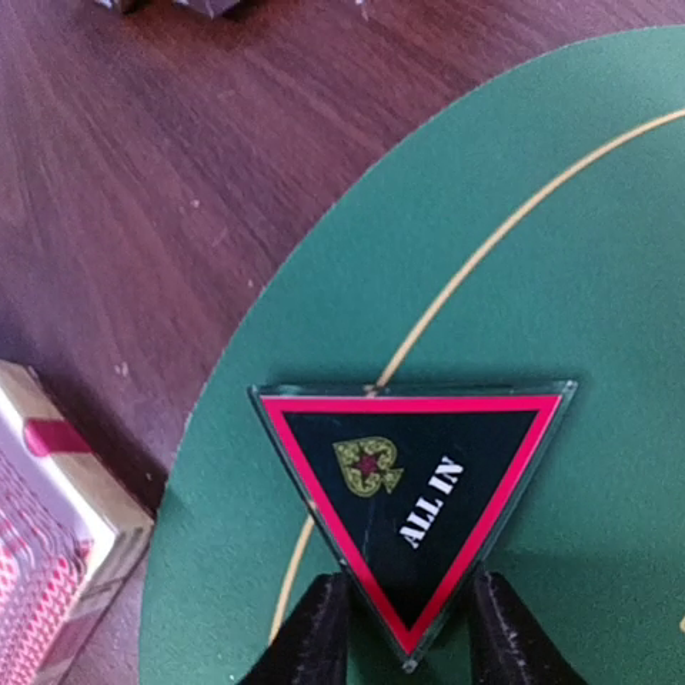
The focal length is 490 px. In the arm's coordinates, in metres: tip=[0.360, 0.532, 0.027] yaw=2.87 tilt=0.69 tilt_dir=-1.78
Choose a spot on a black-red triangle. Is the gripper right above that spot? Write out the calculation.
Black-red triangle: pixel (408, 485)
Where the gripper would land: (408, 598)
Gap right in the image: about 0.001 m
Gap up in the image: about 0.024 m
Image right, in the arm's axes = (cos(yaw), sin(yaw)) = (cos(2.87), sin(2.87)) = (-0.963, 0.268)
Image up, in the arm's axes = (-sin(yaw), cos(yaw)) = (-0.268, -0.963)
Move = gap right * image right + gap up * image up = 0.001 * (-0.963, 0.268) + 0.024 * (-0.268, -0.963) = (-0.007, -0.023) m
Goal = tip + move = (0.360, 0.532) + (-0.007, -0.023) = (0.353, 0.509) m
Length of the move = sqrt((-0.007)^2 + (-0.023)^2) = 0.024 m
Lined up (within 0.02 m)? 0.024 >= 0.02, so no
